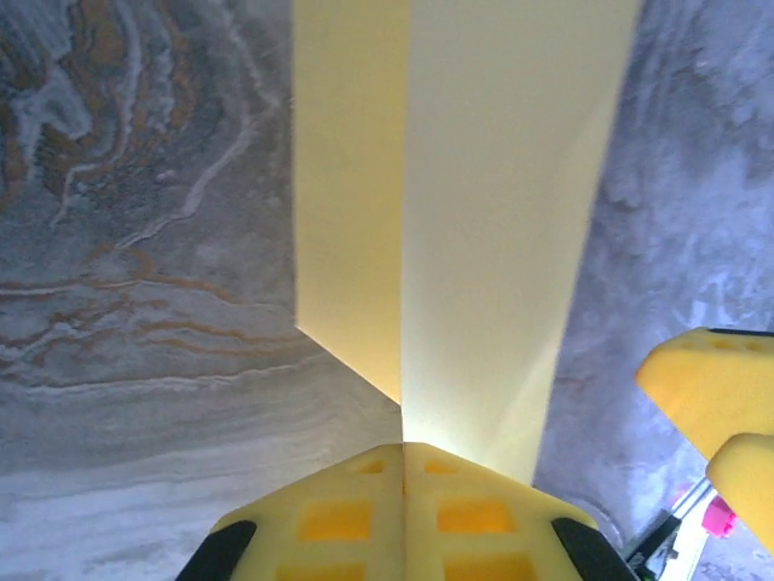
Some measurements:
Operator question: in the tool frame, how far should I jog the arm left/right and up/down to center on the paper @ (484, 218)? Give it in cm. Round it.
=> Move the gripper 2 centimeters to the right and 4 centimeters up.
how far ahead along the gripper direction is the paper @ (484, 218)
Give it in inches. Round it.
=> Close to 2 inches.
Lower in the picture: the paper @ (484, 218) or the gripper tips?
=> In the picture, the gripper tips appear lower than the paper @ (484, 218).
